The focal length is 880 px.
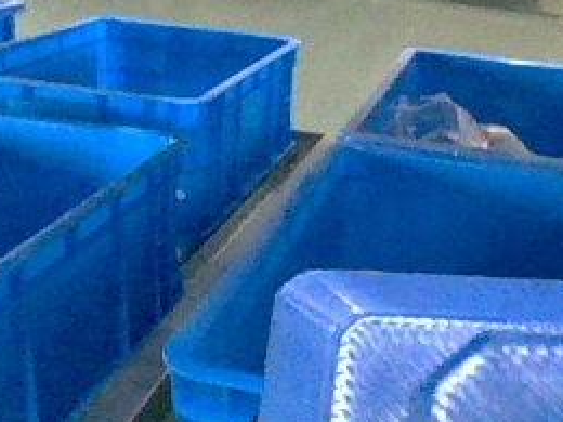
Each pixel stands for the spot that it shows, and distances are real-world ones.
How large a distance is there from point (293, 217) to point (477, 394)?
60.4cm

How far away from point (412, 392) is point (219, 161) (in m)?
0.979

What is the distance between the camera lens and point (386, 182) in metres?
0.825

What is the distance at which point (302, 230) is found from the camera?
0.690 meters

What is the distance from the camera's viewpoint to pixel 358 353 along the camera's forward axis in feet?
0.208

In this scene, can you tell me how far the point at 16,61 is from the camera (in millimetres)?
1166

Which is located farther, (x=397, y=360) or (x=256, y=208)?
(x=256, y=208)

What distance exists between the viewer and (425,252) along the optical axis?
2.739ft

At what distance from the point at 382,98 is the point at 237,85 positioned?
0.175 metres

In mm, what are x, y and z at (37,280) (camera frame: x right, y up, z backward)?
(-153, -45, -595)

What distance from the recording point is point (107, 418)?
2.116 feet

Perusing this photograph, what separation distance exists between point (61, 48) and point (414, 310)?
1.255 meters

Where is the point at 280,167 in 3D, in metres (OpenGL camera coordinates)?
(0.001, 0.060, -1.234)

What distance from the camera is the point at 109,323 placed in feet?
2.334

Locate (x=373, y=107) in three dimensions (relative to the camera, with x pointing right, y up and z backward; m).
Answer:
(0.100, 0.113, -0.951)

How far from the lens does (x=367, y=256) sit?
0.849 metres

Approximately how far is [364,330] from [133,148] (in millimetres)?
783

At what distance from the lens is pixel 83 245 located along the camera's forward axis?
25.64 inches

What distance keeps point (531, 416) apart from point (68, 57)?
127.3 centimetres
